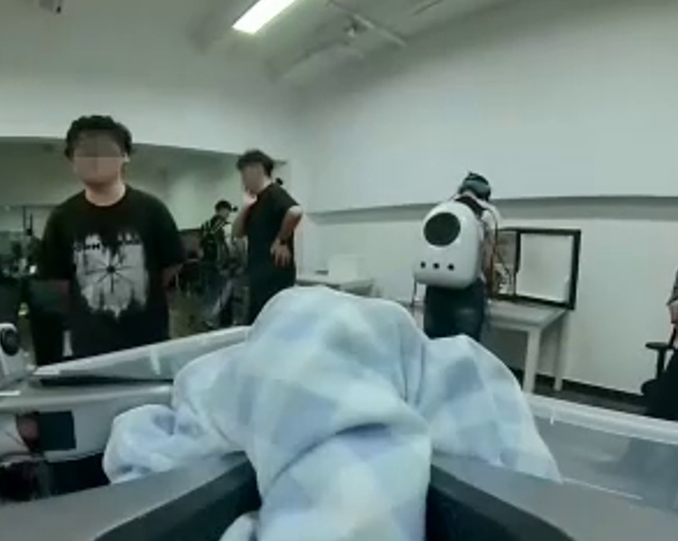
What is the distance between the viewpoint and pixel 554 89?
213.0cm

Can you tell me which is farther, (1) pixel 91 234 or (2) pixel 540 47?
(2) pixel 540 47

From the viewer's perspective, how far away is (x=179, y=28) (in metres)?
2.929

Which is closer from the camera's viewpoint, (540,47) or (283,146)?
(540,47)

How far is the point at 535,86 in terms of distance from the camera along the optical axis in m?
2.220

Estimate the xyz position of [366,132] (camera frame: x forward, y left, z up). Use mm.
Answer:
(3421, -284, 1405)

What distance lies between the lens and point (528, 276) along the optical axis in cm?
197.4

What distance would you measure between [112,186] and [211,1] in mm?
2634

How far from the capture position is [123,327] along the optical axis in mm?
1214

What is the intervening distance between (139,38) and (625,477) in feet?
13.199

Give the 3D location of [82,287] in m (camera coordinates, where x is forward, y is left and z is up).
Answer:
(1.133, 0.959, -0.064)

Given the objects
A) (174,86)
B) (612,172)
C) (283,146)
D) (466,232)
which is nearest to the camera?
(466,232)

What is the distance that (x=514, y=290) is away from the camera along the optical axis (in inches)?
81.02

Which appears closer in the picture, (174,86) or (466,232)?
(466,232)

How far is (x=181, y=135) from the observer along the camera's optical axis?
3.140 m

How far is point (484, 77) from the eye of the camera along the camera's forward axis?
2487 millimetres

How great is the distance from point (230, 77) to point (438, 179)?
8.040 ft

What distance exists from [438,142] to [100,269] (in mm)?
2713

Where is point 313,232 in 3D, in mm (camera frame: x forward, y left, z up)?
(4240, 311, 467)

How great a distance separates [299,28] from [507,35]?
1.997 meters

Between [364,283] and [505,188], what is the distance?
1525 mm

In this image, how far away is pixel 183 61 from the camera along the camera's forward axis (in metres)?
3.026

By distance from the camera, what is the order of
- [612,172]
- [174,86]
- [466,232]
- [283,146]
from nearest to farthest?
[466,232] → [612,172] → [174,86] → [283,146]
